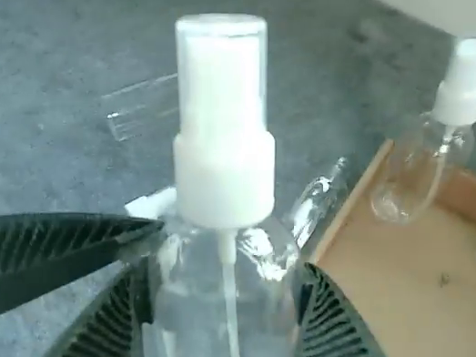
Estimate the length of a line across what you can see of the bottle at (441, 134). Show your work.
True span ≈ 3.4 cm
Edge pixels: (418, 121), (471, 152)
Apparent span = √((471 − 418)² + (152 − 121)²) = 61 px
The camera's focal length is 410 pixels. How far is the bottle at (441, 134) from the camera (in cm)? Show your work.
Distance from the camera = focal length × true span ÷ apparent span = 410 × 3.4 ÷ 61 = 22.9 cm
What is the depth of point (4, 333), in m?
0.281
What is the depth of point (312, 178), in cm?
33.0
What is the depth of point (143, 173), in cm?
33.7
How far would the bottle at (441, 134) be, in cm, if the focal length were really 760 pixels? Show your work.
Distance from the camera = focal length × true span ÷ apparent span = 760 × 3.4 ÷ 61 = 42.4 cm
